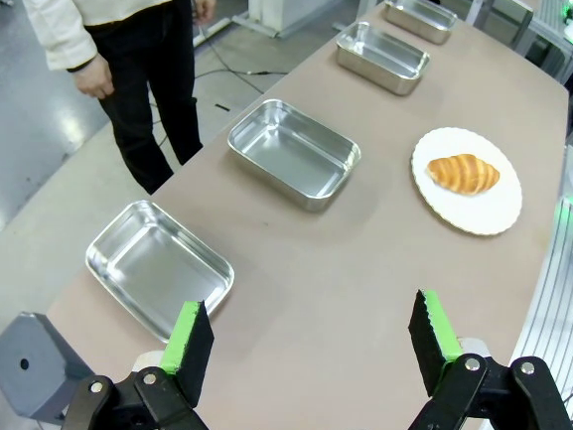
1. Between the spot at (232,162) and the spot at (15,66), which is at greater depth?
the spot at (15,66)
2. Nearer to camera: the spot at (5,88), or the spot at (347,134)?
the spot at (347,134)
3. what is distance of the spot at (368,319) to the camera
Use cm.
46.7 centimetres
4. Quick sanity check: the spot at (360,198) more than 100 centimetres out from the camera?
no
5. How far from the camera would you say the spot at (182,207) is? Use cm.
52.8 centimetres
